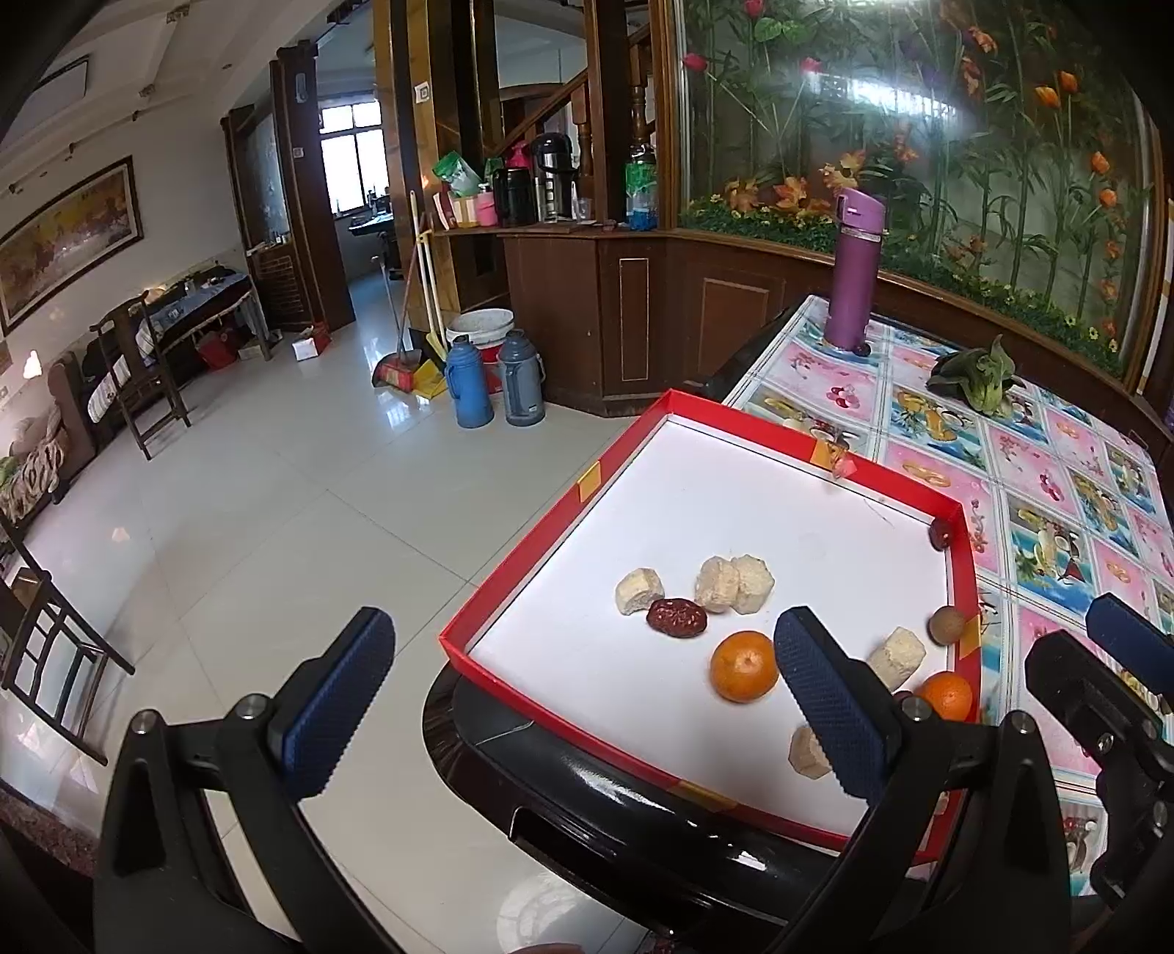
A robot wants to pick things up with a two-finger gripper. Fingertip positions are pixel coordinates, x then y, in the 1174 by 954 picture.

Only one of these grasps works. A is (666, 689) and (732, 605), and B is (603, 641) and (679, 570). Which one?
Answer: B

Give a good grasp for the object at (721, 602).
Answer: [[672, 671], [704, 553]]

